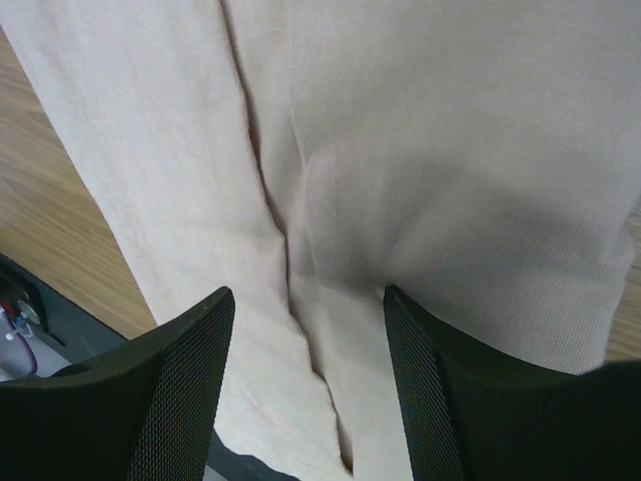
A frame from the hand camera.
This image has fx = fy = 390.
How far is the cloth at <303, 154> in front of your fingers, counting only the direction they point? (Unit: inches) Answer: 1.2 in
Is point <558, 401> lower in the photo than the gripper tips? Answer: yes
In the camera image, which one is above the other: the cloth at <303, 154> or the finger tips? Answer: the cloth at <303, 154>
